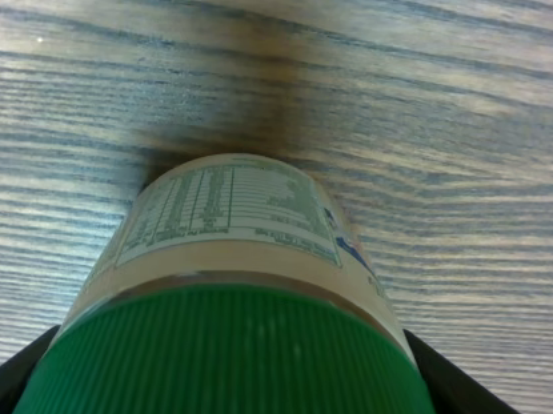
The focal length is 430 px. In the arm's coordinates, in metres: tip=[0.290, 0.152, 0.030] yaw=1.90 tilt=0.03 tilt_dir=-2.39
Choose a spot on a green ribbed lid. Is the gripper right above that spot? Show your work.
Green ribbed lid: at (215, 358)
Where the gripper would land: (241, 259)
Offset right in the picture ≈ -0.003 m
Offset up in the picture ≈ 0.029 m, ignoring height (the point only appears below the landing spot because of the viewpoint)
Picture right, in the arm's axes = (cos(yaw), sin(yaw)) = (cos(1.90), sin(1.90)) = (-0.323, 0.946)
Picture up, in the arm's axes = (-sin(yaw), cos(yaw)) = (-0.946, -0.323)
Move = offset right × picture right + offset up × picture up = -0.003 × (-0.323, 0.946) + 0.029 × (-0.946, -0.323) = (-0.026, -0.012) m
Goal = tip + move = (0.290, 0.152) + (-0.026, -0.012) = (0.264, 0.140) m
Distance to move = √((-0.026)² + (-0.012)²) = 0.029 m
Lined up (within 0.02 m)? 0.029 ≥ 0.02, so no
